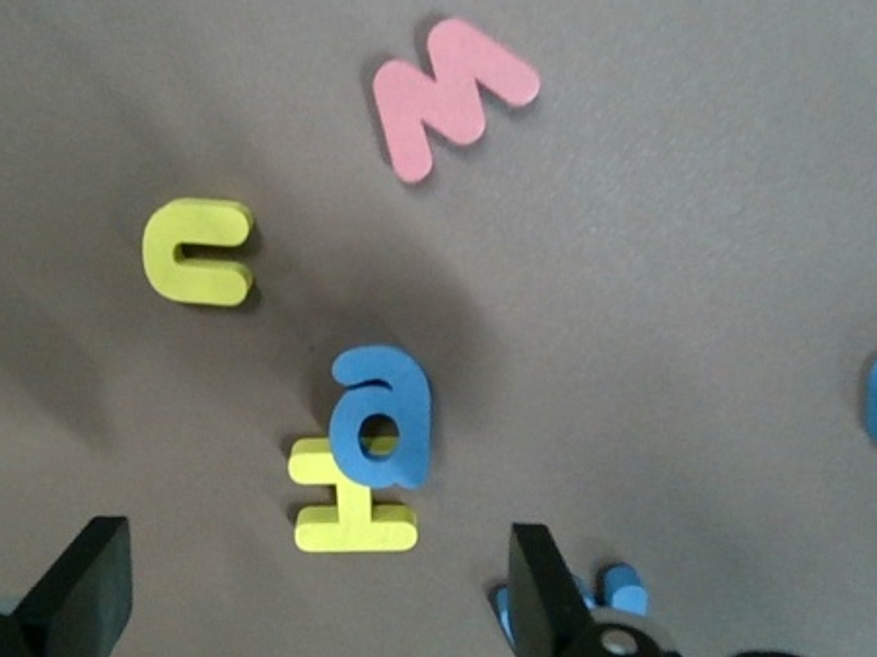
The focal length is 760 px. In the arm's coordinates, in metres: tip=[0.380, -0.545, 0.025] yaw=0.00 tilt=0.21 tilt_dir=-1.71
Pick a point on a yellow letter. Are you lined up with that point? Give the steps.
Yellow letter: pixel (350, 502)
Going straight down, the gripper lands at: (329, 500)
Gap right in the picture ≈ 0.006 m
Gap up in the picture ≈ 0.000 m
Picture right, in the arm's axes = (cos(yaw), sin(yaw)) = (cos(0.00), sin(0.00)) = (1.000, 0.000)
Picture up, in the arm's axes = (-sin(yaw), cos(yaw)) = (0.000, 1.000)
Move = gap right × picture right + gap up × picture up = 0.006 × (1.000, 0.000) + 0.000 × (0.000, 1.000) = (0.006, 0.000) m
Target = tip + move = (0.380, -0.545) + (0.006, 0.000) = (0.386, -0.545) m
Length of the move = √(0.006² + 0.000²) = 0.006 m
Lined up (within 0.02 m)? 0.006 < 0.02, so yes
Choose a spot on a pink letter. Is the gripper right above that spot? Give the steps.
Pink letter: pixel (448, 94)
Going straight down, the gripper lands at: (329, 500)
Gap right in the picture ≈ 0.028 m
Gap up in the picture ≈ 0.099 m
Picture right, in the arm's axes = (cos(yaw), sin(yaw)) = (cos(0.00), sin(0.00)) = (1.000, 0.000)
Picture up, in the arm's axes = (-sin(yaw), cos(yaw)) = (0.000, 1.000)
Move = gap right × picture right + gap up × picture up = 0.028 × (1.000, 0.000) + 0.099 × (0.000, 1.000) = (0.028, 0.099) m
Target = tip + move = (0.380, -0.545) + (0.028, 0.099) = (0.408, -0.446) m
Length of the move = √(0.028² + 0.099²) = 0.103 m
Lined up (within 0.02 m)? 0.103 ≥ 0.02, so no
